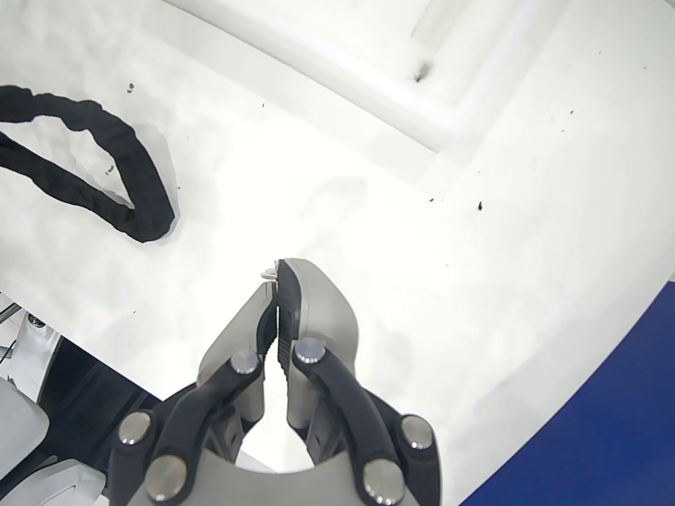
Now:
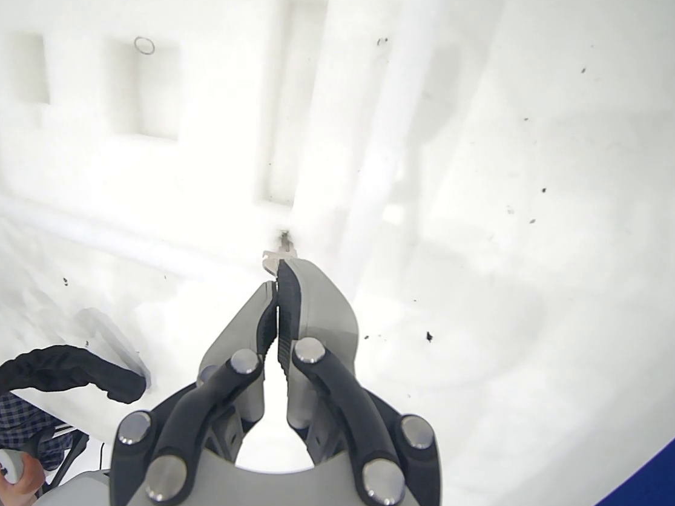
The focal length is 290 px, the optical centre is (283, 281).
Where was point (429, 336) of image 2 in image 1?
[476, 206]
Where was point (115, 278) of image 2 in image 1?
[203, 95]
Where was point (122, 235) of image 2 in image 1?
[282, 24]
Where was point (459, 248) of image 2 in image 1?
[513, 137]
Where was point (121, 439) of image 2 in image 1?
on the gripper
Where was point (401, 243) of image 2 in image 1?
[479, 123]
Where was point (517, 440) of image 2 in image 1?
[515, 321]
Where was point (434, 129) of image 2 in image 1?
[518, 54]
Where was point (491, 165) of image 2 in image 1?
[543, 87]
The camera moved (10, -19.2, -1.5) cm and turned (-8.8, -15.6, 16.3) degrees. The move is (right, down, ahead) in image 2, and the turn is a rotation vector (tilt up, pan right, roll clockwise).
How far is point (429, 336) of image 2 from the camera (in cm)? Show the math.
Match in image 1: (476, 206)
Lens distortion: too large to triangulate
Depth by eye ≈ 19.5 cm
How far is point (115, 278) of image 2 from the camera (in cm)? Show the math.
Match in image 1: (203, 95)
Lens distortion: small
Without the rotation = (203, 95) rotated by (8.8, 15.6, -16.3) degrees = (222, 62)
Disparity in y = 62 - 278 = -216 px
Pixels from centre = 62 - 281 = -219 px
Depth = (focal length × move down - pixels from centre × move ahead) / disparity = (290 × (-19.2) - (-219) × (-1.5)) / (-216) = (-5568 - 328.5) / (-216) = -5896.5 / (-216) = 27.3 cm
